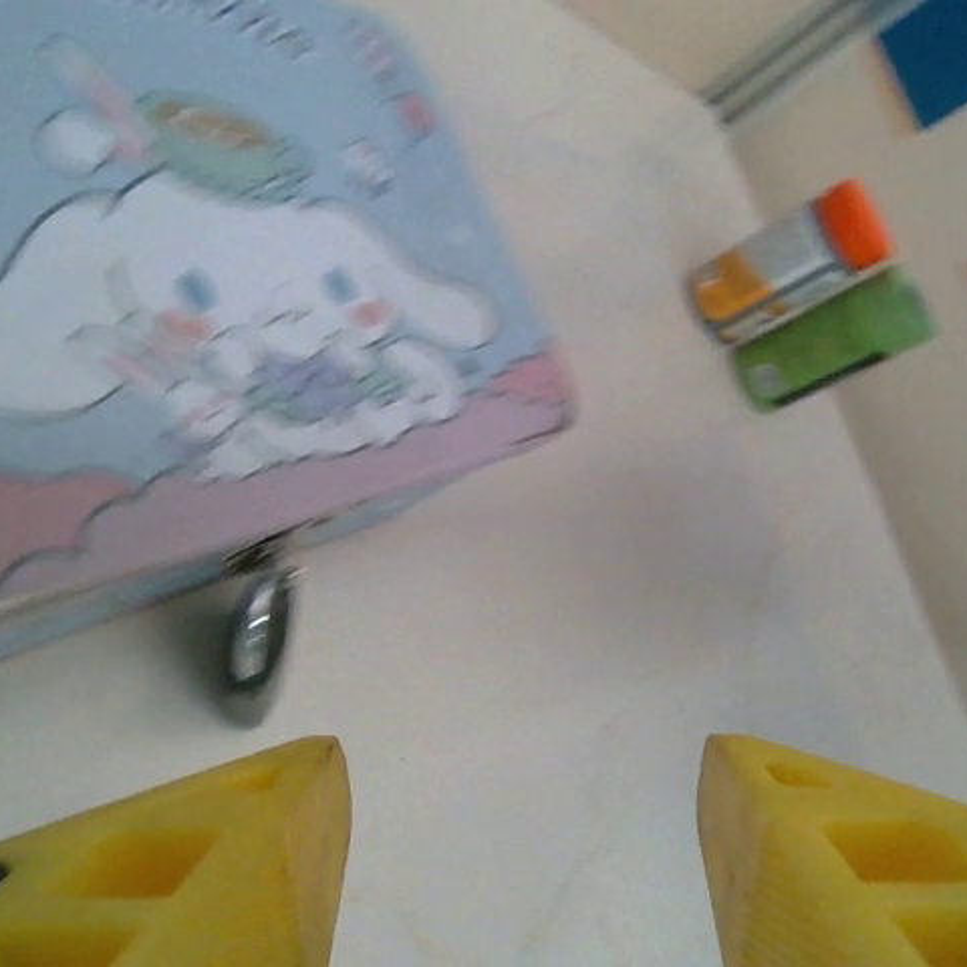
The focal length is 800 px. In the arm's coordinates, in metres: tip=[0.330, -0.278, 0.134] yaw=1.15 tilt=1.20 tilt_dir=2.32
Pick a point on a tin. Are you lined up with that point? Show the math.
Tin: at (170, 341)
Going straight down, the gripper lands at: (118, 871)
Offset right in the image ≈ -0.040 m (as if seen from straight overhead; perspective puts the point's pixel right of the landing spot)
Offset up in the image ≈ 0.073 m
Image right, in the arm's axes = (cos(yaw), sin(yaw)) = (cos(1.15), sin(1.15)) = (0.408, 0.913)
Image up, in the arm's axes = (-sin(yaw), cos(yaw)) = (-0.913, 0.408)
Move = offset right · image right + offset up · image up = -0.040 · (0.408, 0.913) + 0.073 · (-0.913, 0.408) = (-0.083, -0.007) m
New position = tip + move = (0.330, -0.278) + (-0.083, -0.007) = (0.247, -0.285) m
Length of the move = √((-0.083)² + (-0.007)²) = 0.083 m
Lined up (within 0.02 m)? 0.083 ≥ 0.02, so no
